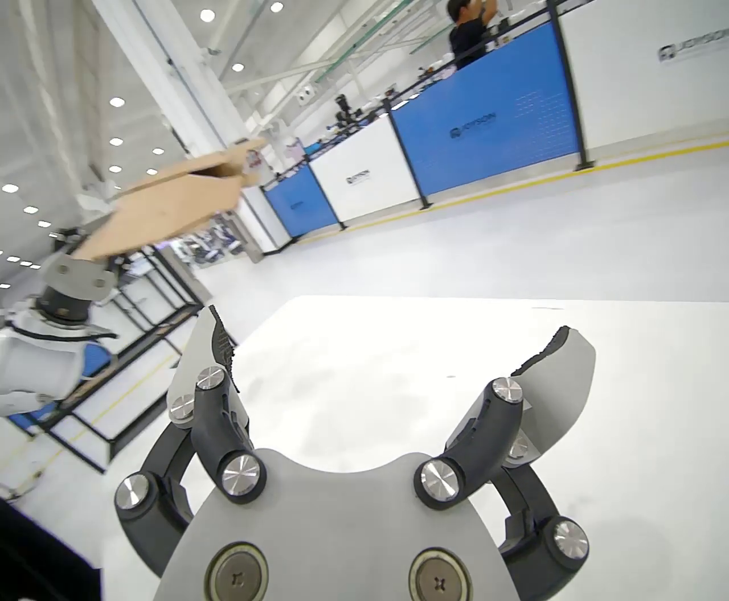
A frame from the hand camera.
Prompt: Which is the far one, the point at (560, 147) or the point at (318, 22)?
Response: the point at (318, 22)

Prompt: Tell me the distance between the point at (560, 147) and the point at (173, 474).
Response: about 2.64 m

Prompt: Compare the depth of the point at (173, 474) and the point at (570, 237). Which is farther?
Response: the point at (570, 237)

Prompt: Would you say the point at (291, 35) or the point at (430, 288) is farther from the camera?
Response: the point at (291, 35)

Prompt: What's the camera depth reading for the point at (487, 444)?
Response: about 0.07 m

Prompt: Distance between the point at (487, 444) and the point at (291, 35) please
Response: about 5.74 m

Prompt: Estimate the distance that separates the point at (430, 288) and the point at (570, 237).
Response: about 0.78 m

